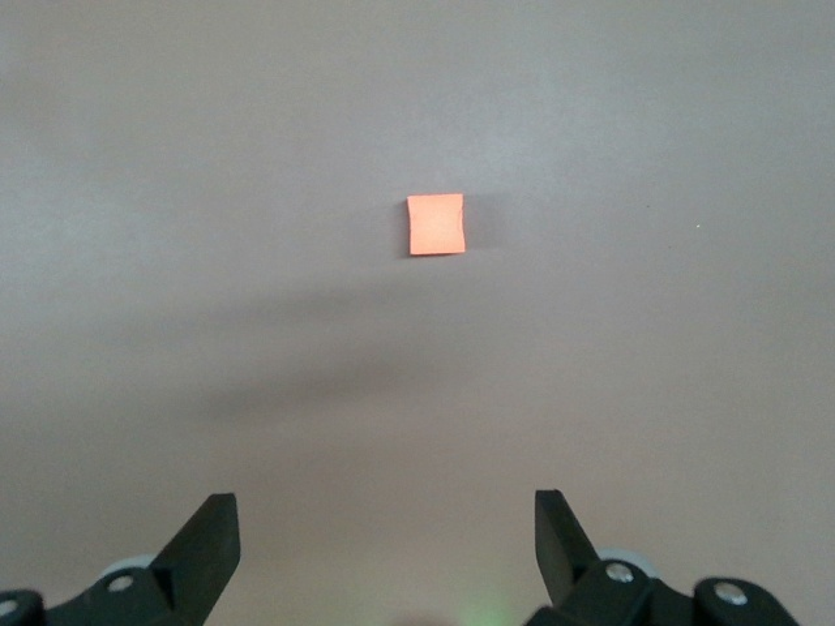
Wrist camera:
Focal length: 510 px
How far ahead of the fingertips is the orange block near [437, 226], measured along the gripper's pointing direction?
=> 15.7 in
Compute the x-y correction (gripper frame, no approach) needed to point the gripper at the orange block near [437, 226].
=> Right 1.3 in; up 4.4 in
